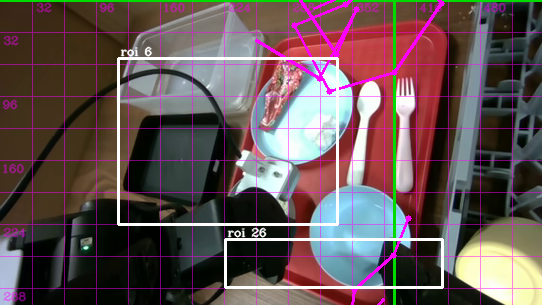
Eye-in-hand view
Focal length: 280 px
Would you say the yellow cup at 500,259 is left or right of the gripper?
right
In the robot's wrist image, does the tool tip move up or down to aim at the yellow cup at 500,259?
down
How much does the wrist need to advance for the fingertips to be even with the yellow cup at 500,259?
around 8.2 centimeters
